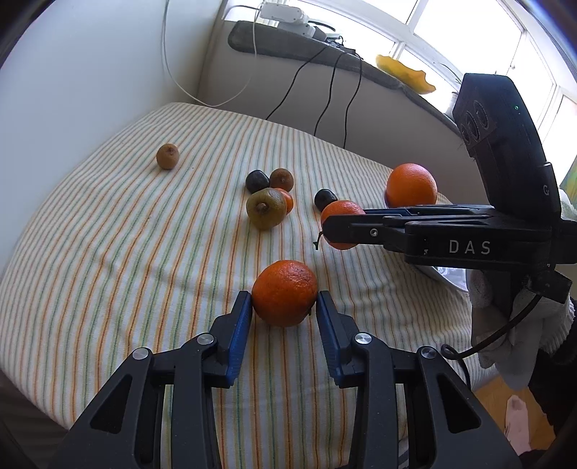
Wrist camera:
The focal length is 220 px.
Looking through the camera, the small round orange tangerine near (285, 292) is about 10.9 cm away.
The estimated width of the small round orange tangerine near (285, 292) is 3.8 cm.
